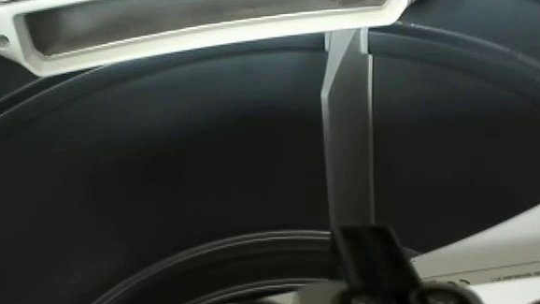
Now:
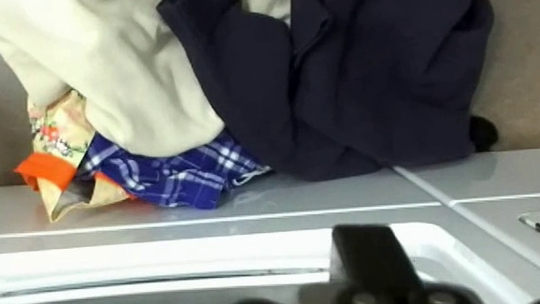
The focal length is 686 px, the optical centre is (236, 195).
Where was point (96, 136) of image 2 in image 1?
out of view
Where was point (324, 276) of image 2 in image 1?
out of view
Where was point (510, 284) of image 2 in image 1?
out of view
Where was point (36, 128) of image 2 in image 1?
out of view
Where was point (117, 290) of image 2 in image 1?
out of view
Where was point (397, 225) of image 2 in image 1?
out of view
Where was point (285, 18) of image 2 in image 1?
out of view
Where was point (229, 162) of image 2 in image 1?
out of view
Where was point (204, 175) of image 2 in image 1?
out of view
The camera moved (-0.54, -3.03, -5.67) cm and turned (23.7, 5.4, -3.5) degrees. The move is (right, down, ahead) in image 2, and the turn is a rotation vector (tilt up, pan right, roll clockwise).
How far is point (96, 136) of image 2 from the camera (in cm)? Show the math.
Match in image 1: out of view, so can't triangulate
Estimated depth ~ 78.2 cm
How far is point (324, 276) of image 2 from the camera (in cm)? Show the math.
Match in image 1: out of view, so can't triangulate
Estimated depth ~ 74.3 cm
